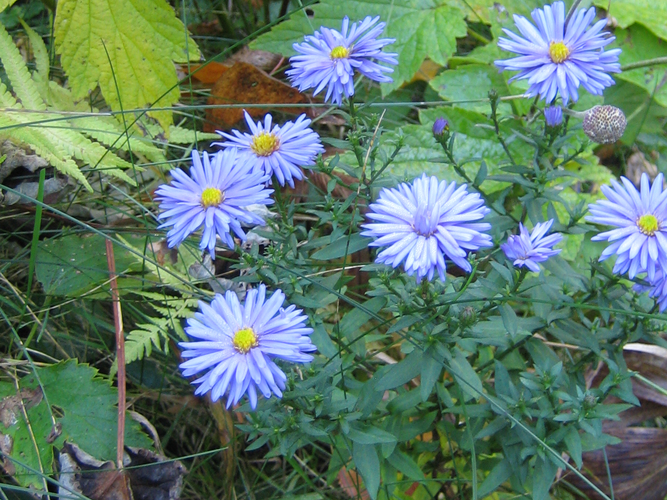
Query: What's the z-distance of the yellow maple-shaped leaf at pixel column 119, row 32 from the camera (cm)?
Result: 38.6
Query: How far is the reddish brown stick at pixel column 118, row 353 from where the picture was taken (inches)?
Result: 13.9
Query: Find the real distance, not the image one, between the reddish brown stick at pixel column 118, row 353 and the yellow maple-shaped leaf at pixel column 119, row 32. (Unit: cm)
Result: 10.8
